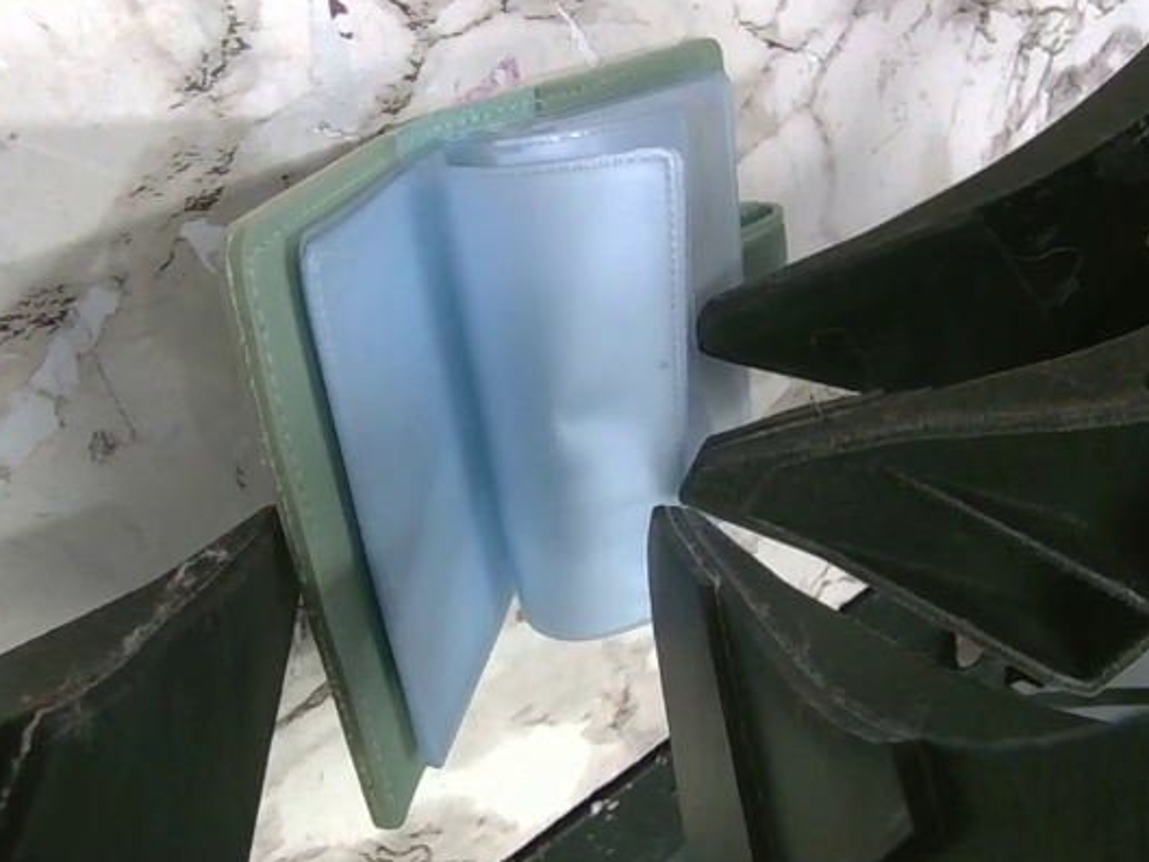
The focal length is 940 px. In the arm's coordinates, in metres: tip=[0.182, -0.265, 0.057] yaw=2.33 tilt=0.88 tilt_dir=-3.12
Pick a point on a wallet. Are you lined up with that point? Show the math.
Wallet: pixel (472, 279)
Spot straight below the gripper: (436, 507)
Offset right in the picture ~ 0.011 m
Offset up in the picture ~ 0.036 m
Picture right, in the arm's axes = (cos(yaw), sin(yaw)) = (cos(2.33), sin(2.33)) = (-0.688, 0.725)
Picture up, in the arm's axes = (-sin(yaw), cos(yaw)) = (-0.725, -0.688)
Move = offset right * picture right + offset up * picture up = 0.011 * (-0.688, 0.725) + 0.036 * (-0.725, -0.688) = (-0.034, -0.017) m
Goal = tip + move = (0.182, -0.265) + (-0.034, -0.017) = (0.148, -0.282) m
Length of the move = sqrt((-0.034)**2 + (-0.017)**2) = 0.038 m
Lined up (within 0.02 m)? 0.038 >= 0.02, so no
